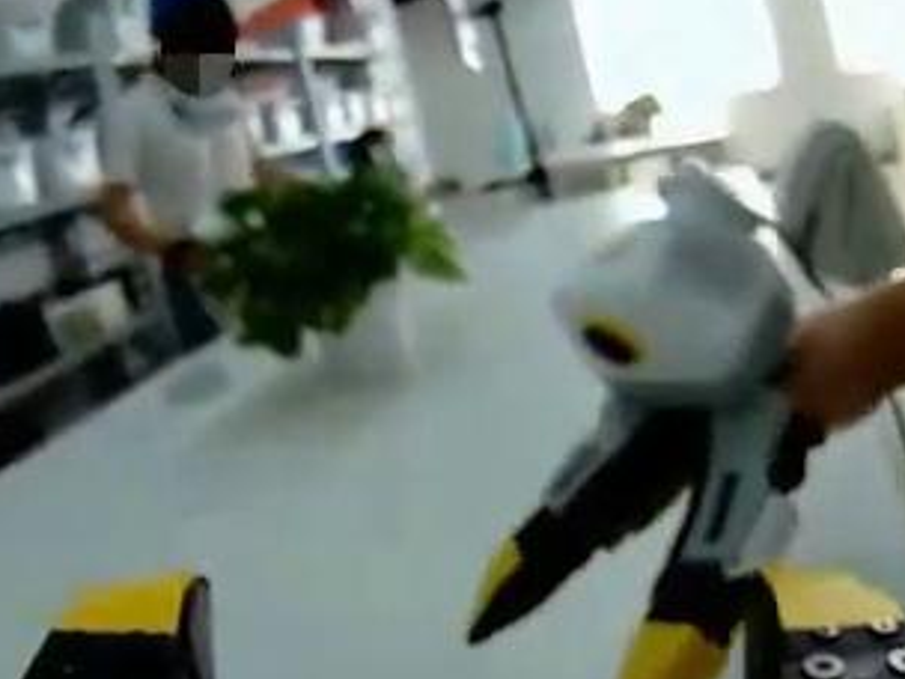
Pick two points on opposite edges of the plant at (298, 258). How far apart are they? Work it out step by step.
Real span ≈ 30.5 cm
Opposite edges: (215, 298), (420, 201)
Span in pixels = √((420 − 215)² + (298 − 201)²) = 227 px
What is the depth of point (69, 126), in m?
2.44
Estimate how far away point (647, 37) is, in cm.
471.1
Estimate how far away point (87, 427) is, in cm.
94.4
